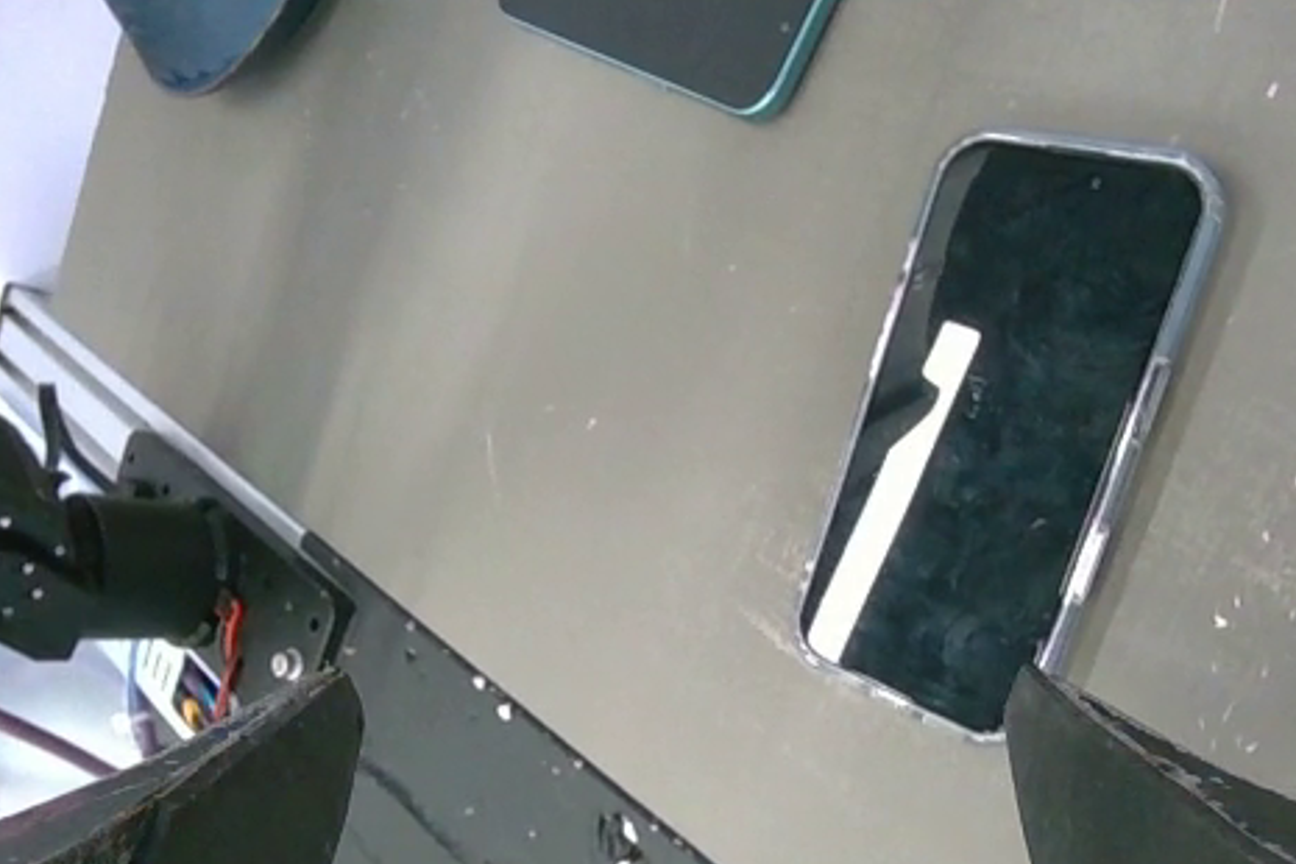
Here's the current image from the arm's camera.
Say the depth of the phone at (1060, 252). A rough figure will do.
0.27 m
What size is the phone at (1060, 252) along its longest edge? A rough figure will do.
0.15 m
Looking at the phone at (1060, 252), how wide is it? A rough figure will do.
0.07 m
